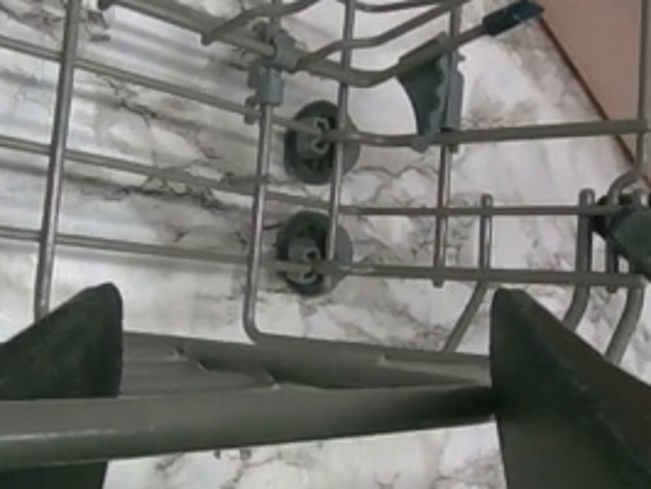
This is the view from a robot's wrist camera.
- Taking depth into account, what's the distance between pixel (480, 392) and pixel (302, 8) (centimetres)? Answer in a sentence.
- Going straight from pixel (480, 392) to pixel (302, 8) covers 30.5 cm.
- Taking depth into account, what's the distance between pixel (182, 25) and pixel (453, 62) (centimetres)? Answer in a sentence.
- Going straight from pixel (182, 25) to pixel (453, 62) covers 10.7 cm.
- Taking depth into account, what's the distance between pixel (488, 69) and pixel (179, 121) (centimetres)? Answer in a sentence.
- Going straight from pixel (488, 69) to pixel (179, 121) covers 23.8 cm.
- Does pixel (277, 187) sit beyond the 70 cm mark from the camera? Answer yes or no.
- no
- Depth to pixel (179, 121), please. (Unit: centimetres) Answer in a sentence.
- Pixel (179, 121) sits 37.4 cm from the camera.
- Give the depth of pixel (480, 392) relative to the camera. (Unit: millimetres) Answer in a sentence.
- From where the picture was taken, pixel (480, 392) is about 138 mm away.
